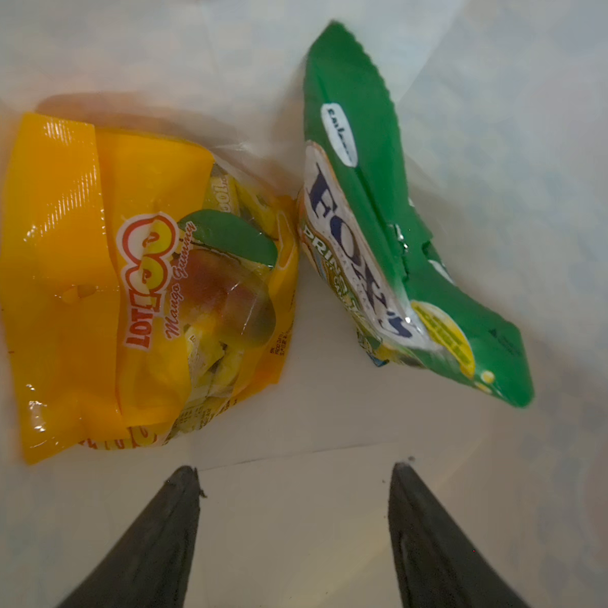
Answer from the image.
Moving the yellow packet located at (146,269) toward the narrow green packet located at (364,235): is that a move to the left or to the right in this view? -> right
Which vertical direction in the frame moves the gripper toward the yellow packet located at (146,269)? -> up
